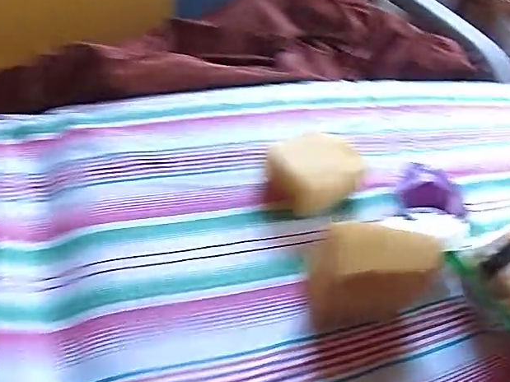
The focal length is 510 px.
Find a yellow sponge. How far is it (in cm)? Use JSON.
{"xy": [311, 170], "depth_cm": 32.9}
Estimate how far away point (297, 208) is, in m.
0.34
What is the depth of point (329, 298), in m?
0.26
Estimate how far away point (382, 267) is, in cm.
25.0
